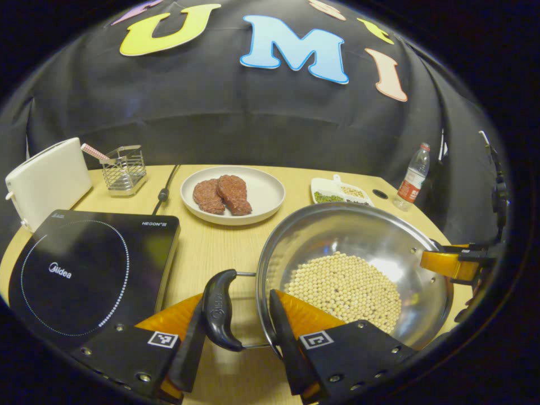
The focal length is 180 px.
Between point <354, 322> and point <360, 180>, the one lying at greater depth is point <360, 180>.
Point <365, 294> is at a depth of 18.9 cm.
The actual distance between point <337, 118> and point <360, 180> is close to 26.4 cm.
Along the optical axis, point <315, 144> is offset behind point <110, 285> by 48.5 cm.
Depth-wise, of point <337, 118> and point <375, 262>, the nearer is point <375, 262>.
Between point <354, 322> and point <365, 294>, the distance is 15.8 cm.
